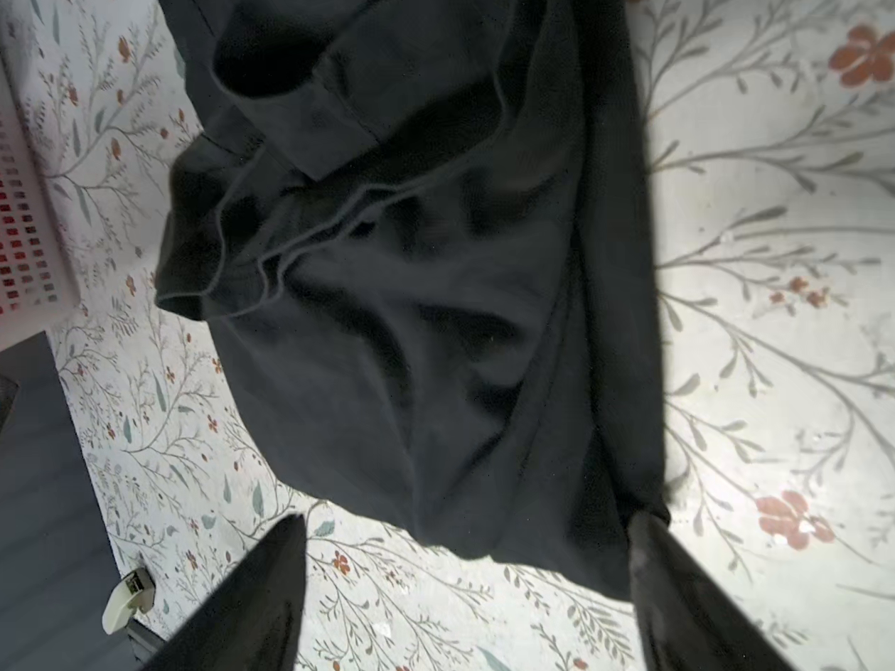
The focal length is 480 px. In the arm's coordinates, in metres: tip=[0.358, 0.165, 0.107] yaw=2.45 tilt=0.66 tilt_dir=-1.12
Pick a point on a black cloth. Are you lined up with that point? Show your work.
Black cloth: at (405, 247)
Where the gripper would land if lowered straight down: (609, 382)
Gap right in the image ~ -0.067 m
Gap up in the image ~ 0.040 m
Image right, in the arm's axes = (cos(yaw), sin(yaw)) = (cos(2.45), sin(2.45)) = (-0.770, 0.638)
Image up, in the arm's axes = (-sin(yaw), cos(yaw)) = (-0.638, -0.770)
Move = gap right * image right + gap up * image up = -0.067 * (-0.770, 0.638) + 0.040 * (-0.638, -0.770) = (0.026, -0.074) m
Target = tip + move = (0.358, 0.165) + (0.026, -0.074) = (0.384, 0.091) m
Distance to move = sqrt(0.026**2 + (-0.074)**2) = 0.078 m
Lined up (within 0.02 m)? 0.078 >= 0.02, so no
